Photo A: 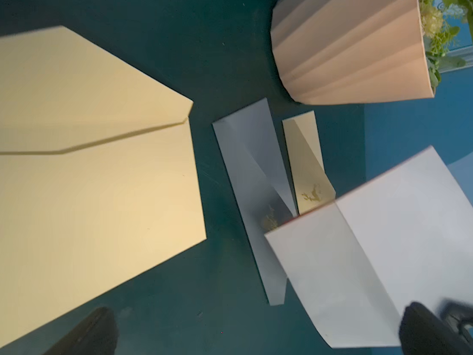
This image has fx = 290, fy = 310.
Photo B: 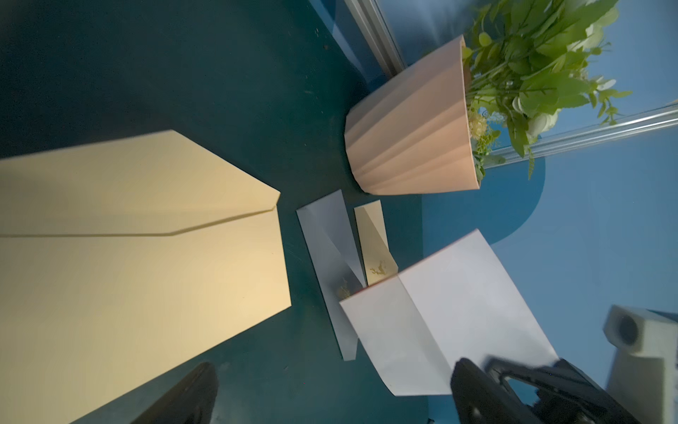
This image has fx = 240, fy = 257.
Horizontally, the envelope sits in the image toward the left.
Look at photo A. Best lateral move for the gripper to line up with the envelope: left.
